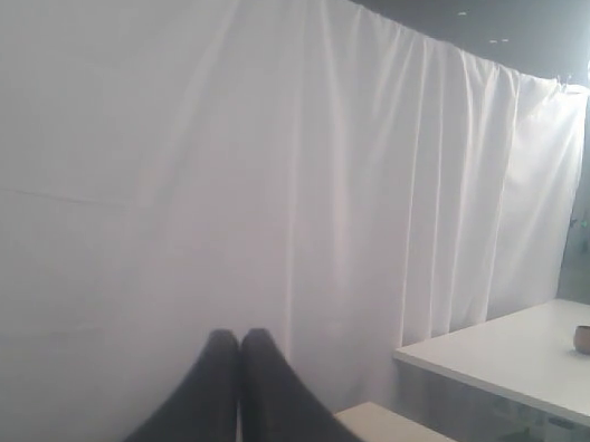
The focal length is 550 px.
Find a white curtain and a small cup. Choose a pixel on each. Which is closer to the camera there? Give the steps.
White curtain: at (168, 157), depth ≈ 99.1 cm
Small cup: at (587, 339), depth ≈ 160.6 cm
Compare the depths: 99.1 < 160.6
Closer to the camera: white curtain
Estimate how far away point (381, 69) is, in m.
1.300
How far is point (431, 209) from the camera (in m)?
1.564
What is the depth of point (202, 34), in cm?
97.3
